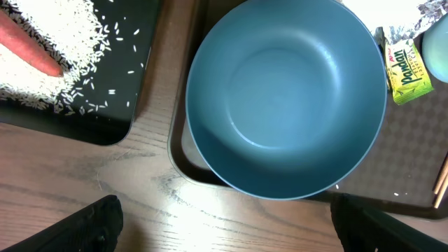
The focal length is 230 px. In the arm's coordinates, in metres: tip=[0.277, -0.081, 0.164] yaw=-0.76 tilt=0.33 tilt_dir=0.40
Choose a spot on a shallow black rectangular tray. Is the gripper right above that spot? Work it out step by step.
Shallow black rectangular tray: pixel (399, 169)
Going straight down, the gripper lands at: (206, 137)
Gap right in the image: about 0.260 m
Gap up in the image: about -0.053 m
Image right, in the arm's axes = (cos(yaw), sin(yaw)) = (cos(-0.76), sin(-0.76)) = (0.725, -0.689)
Image up, in the arm's axes = (-sin(yaw), cos(yaw)) = (0.689, 0.725)
Move = gap right * image right + gap up * image up = 0.260 * (0.725, -0.689) + (-0.053) * (0.689, 0.725) = (0.152, -0.218) m
New position = tip + move = (0.277, -0.081) + (0.152, -0.218) = (0.429, -0.299) m
Length of the move = sqrt(0.152^2 + (-0.218)^2) = 0.266 m
Lined up (within 0.02 m)? 0.266 >= 0.02, so no
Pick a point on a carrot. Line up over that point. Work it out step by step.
Carrot: pixel (16, 40)
Going straight down, the gripper lands at: (206, 137)
Gap right in the image: about -0.174 m
Gap up in the image: about 0.091 m
Image right, in the arm's axes = (cos(yaw), sin(yaw)) = (cos(-0.76), sin(-0.76)) = (0.725, -0.689)
Image up, in the arm's axes = (-sin(yaw), cos(yaw)) = (0.689, 0.725)
Move = gap right * image right + gap up * image up = -0.174 * (0.725, -0.689) + 0.091 * (0.689, 0.725) = (-0.063, 0.186) m
New position = tip + move = (0.277, -0.081) + (-0.063, 0.186) = (0.214, 0.105) m
Length of the move = sqrt((-0.063)^2 + 0.186^2) = 0.196 m
Lined up before the move (within 0.02 m)? 0.196 >= 0.02, so no
